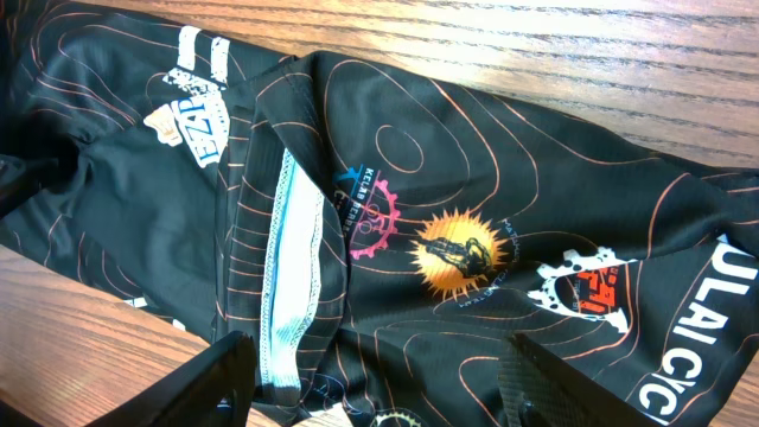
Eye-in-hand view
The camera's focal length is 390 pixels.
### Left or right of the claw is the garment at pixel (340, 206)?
left

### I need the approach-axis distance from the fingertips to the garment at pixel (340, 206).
~3.8 inches

